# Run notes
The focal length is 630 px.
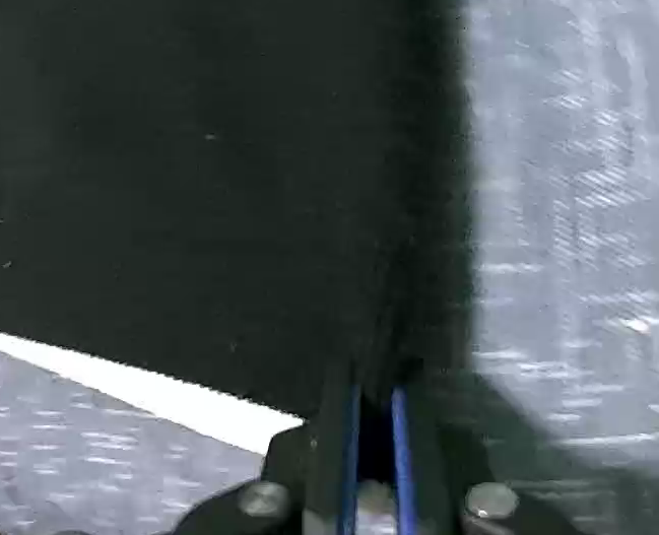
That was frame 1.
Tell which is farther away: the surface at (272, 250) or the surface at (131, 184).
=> the surface at (131, 184)
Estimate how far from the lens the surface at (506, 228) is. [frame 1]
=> approximately 13.1 cm
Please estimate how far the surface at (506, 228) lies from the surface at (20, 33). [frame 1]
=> approximately 21.6 cm
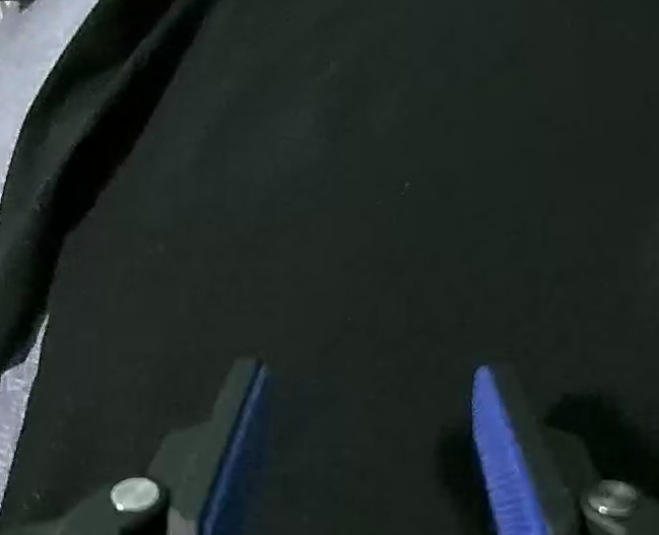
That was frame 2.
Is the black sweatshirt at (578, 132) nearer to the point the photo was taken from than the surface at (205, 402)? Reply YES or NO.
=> YES
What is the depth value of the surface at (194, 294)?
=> approximately 25.0 cm
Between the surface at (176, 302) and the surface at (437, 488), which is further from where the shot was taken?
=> the surface at (176, 302)
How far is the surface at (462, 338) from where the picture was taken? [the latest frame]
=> approximately 16.2 cm
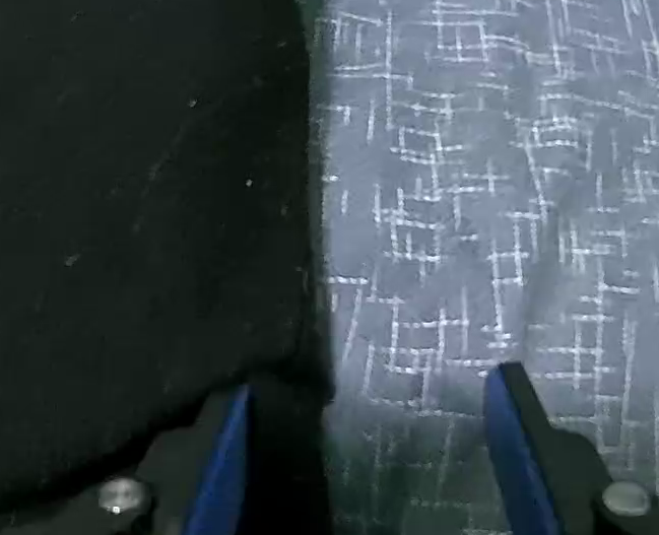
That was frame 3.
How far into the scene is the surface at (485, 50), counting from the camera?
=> approximately 16.6 cm
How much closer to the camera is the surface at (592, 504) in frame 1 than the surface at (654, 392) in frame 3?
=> 2.0 cm
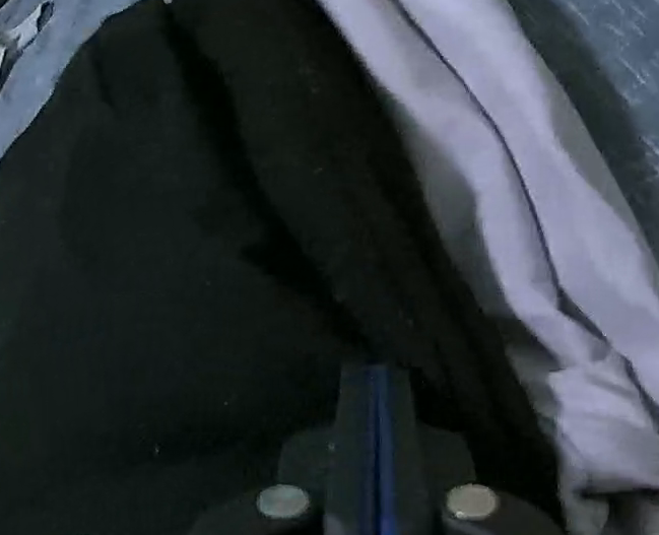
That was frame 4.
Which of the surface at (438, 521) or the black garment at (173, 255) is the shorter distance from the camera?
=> the surface at (438, 521)
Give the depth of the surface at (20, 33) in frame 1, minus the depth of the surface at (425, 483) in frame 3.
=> 10.7 cm
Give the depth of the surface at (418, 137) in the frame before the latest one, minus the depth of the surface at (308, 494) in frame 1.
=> 6.8 cm
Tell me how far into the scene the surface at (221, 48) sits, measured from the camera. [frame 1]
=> approximately 16.4 cm
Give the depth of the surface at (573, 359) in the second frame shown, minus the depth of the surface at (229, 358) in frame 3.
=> 2.2 cm
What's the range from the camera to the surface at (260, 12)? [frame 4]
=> approximately 17.2 cm
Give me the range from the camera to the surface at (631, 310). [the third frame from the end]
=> approximately 13.3 cm
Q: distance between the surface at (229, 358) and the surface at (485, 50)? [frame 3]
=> approximately 11.3 cm
